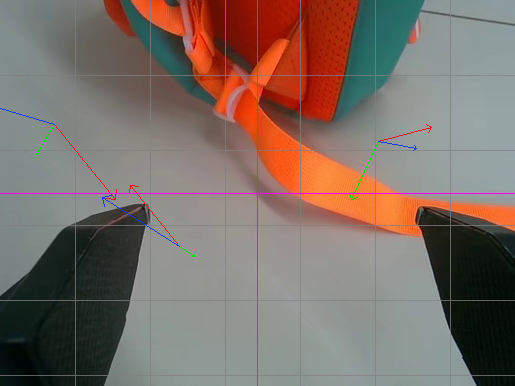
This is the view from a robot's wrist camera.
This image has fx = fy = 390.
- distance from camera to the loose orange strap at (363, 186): 19.4 cm
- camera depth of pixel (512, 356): 6.4 cm
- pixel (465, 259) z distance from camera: 7.9 cm
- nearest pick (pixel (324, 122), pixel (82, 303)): pixel (82, 303)
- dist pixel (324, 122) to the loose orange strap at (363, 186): 5.6 cm
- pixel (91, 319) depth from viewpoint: 6.9 cm
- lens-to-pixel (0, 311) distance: 5.7 cm
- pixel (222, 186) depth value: 21.9 cm
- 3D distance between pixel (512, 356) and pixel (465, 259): 2.0 cm
